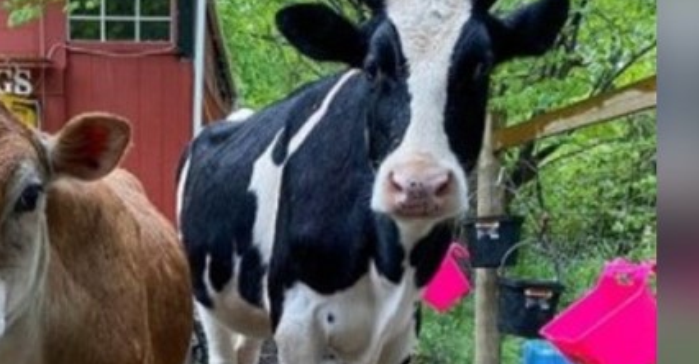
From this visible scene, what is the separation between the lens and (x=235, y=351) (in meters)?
4.90

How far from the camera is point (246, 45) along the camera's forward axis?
17.2 metres

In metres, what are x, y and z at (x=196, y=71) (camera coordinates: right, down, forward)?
(-1.65, -1.18, 9.92)

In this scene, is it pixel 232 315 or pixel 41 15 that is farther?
pixel 41 15

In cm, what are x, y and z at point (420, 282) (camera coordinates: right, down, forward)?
(25, 37, 343)

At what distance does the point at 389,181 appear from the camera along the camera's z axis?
2.74 meters

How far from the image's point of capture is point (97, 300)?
255 cm

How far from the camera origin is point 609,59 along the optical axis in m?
7.31

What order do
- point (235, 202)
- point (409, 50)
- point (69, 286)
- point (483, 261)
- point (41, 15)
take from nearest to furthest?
point (69, 286) < point (409, 50) < point (235, 202) < point (483, 261) < point (41, 15)

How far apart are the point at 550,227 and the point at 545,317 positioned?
1818 mm

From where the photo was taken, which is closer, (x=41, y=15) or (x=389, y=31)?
(x=389, y=31)

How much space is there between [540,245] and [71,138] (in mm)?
4120

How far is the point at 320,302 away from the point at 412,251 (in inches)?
15.0

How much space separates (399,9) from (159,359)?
1.41m

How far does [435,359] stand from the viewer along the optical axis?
8.34 metres

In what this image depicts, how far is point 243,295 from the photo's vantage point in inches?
161

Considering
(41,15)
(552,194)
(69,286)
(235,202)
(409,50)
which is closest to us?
(69,286)

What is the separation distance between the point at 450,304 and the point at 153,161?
404 centimetres

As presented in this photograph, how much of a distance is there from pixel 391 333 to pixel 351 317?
0.54 feet

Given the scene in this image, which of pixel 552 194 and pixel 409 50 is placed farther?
pixel 552 194

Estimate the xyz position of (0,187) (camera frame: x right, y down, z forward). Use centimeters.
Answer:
(-82, 1, 210)

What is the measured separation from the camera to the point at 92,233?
272cm

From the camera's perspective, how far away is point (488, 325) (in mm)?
5900
